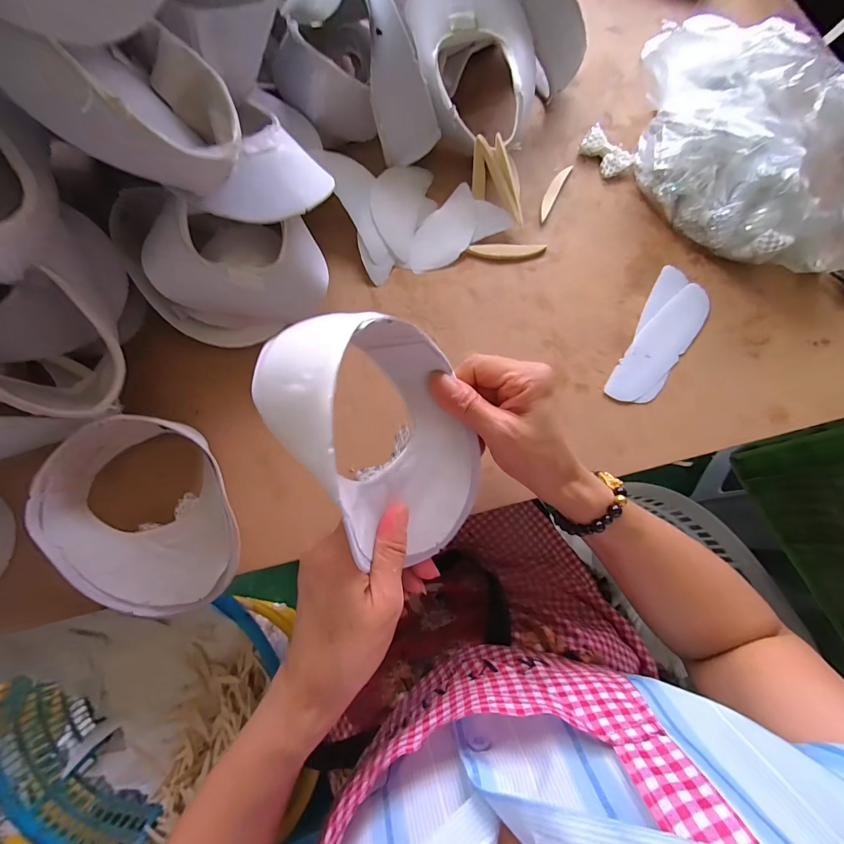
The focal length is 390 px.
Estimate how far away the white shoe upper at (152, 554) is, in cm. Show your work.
Endpoints: (23, 518), (236, 519)
Real size ~ 16.0 cm
Apparent size = sqrt((236 - 23)**2 + (519 - 518)**2) = 213 px
Depth = focal length * real size / apparent size = 390 * 16.0 / 213 = 29.3 cm
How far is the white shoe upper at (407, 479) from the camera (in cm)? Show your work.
Endpoints: (295, 324), (442, 549)
Real size ~ 14.4 cm
Apparent size = sqrt((442 - 295)**2 + (549 - 324)**2) = 269 px
Depth = focal length * real size / apparent size = 390 * 14.4 / 269 = 20.9 cm
